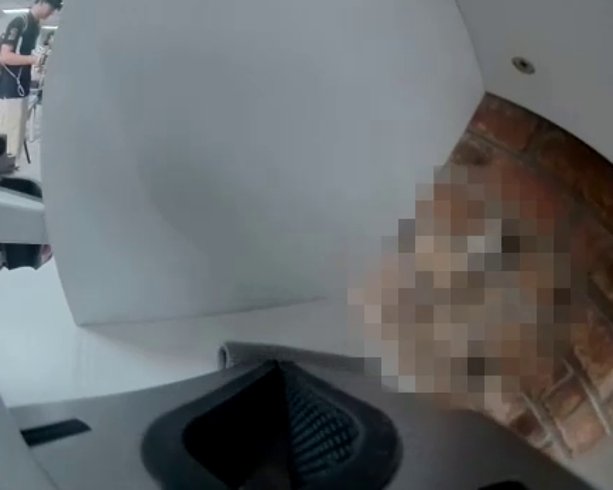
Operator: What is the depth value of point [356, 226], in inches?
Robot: 5.7
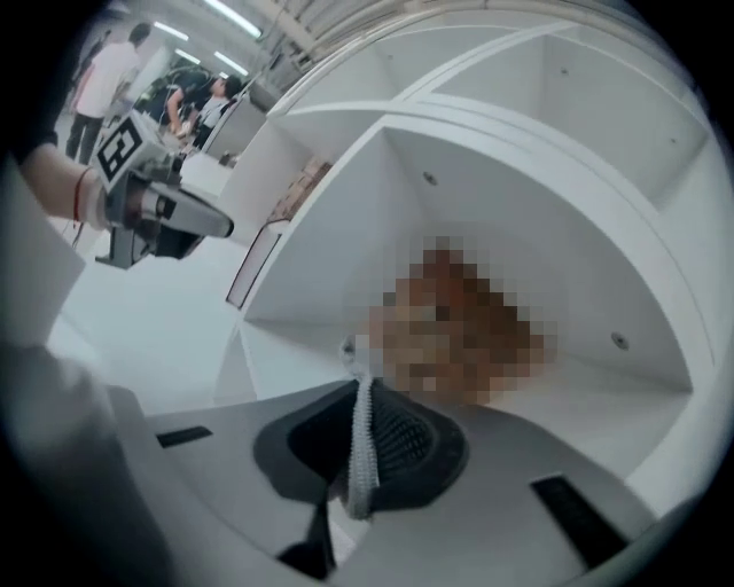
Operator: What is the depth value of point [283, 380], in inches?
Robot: 6.3
